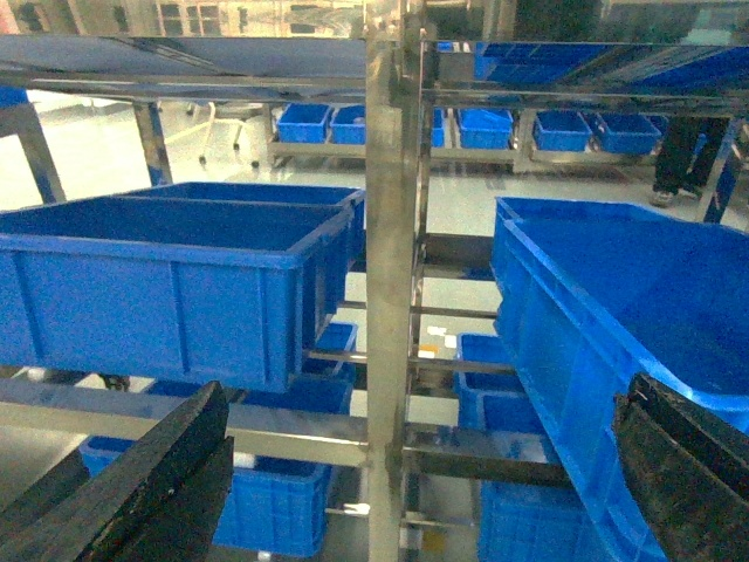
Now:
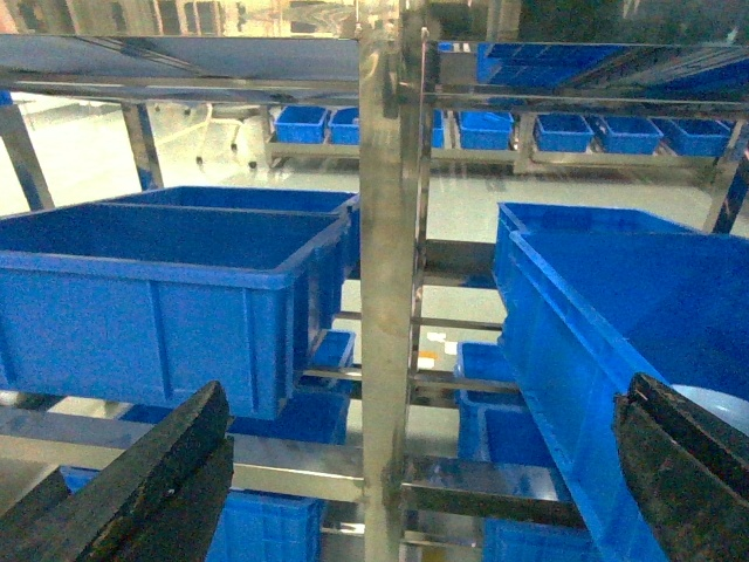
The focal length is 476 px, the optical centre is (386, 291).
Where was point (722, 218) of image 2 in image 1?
[711, 210]
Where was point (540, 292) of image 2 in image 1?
[531, 273]
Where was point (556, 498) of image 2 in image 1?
[545, 460]
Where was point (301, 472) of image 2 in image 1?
[309, 438]
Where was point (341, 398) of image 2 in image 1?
[344, 385]
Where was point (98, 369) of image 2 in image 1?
[121, 346]
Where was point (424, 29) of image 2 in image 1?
[422, 31]
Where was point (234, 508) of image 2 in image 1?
[244, 485]
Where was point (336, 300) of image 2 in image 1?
[341, 287]
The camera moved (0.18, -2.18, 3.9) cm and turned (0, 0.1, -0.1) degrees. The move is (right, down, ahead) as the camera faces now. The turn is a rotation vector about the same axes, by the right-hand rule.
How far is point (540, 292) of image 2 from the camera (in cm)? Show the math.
In image 1: (531, 273)
Lens distortion: small
Without the rotation = (531, 273) rotated by (0, -0.1, 0.1) degrees = (530, 273)
Shift in y = 273 - 292 = -19 px
Pixels from centre = 273 - 291 = -18 px
Depth = (focal length · move down - pixels from centre · move ahead) / shift = (476 · (-2.18) - (-18) · 3.9) / (-19) = (-1037.68 - (-70.2)) / (-19) = -967.48 / (-19) = 50.9 cm
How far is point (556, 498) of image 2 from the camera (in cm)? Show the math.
In image 1: (545, 460)
Lens distortion: small
Without the rotation = (545, 460) rotated by (0, -0.1, 0.1) degrees = (544, 460)
Shift in y = 460 - 498 = -38 px
Pixels from centre = 460 - 291 = 169 px
Depth = (focal length · move down - pixels from centre · move ahead) / shift = (476 · (-2.18) - 169 · 3.9) / (-38) = (-1037.68 - 659.1) / (-38) = -1696.78 / (-38) = 44.7 cm
